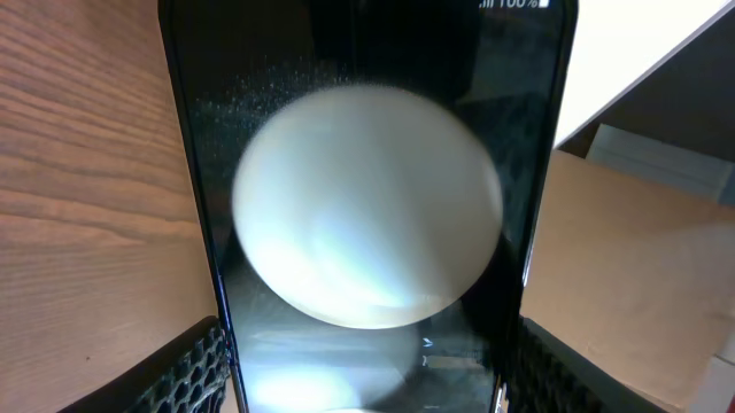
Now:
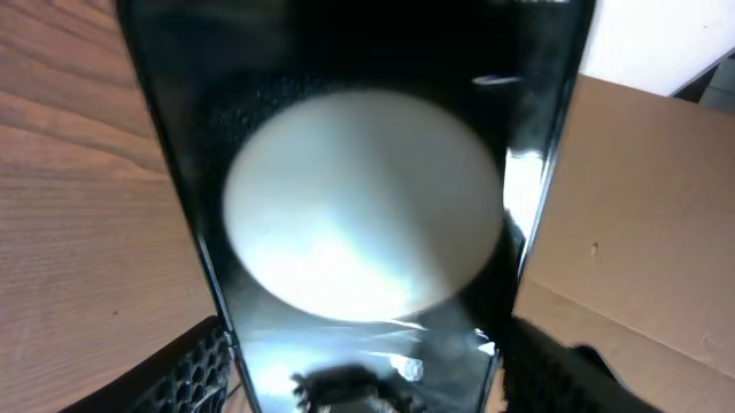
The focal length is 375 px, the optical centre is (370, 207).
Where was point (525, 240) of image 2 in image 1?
moved
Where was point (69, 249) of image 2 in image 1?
[58, 306]
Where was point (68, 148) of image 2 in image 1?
[68, 228]
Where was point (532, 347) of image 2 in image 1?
on the gripper
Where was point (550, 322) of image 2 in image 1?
hidden
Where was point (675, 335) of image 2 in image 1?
[568, 345]
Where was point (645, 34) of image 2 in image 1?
hidden
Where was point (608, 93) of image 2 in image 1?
hidden
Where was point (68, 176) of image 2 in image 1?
[66, 249]
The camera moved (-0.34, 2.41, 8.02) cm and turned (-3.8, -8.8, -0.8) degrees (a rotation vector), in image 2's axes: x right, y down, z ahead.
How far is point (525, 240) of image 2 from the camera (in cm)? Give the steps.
In image 1: it moved, so can't triangulate
Estimated depth ≈ 8.3 cm
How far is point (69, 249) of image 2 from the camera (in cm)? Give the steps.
In image 1: (58, 306)
Lens distortion: small
Without the rotation = (58, 306) rotated by (3.8, 8.8, 0.8) degrees = (147, 268)
Parallax in x = 147 − 69 = 78 px
Pixels from centre = 147 − 370 = -223 px
Depth = (focal length × move right − pixels from centre × move ahead) / parallax = (375 × (-0.34) − (-223) × 8.02) / 78 = (-127.5 − (-1788.46)) / 78 = 1660.96 / 78 = 21.3 cm
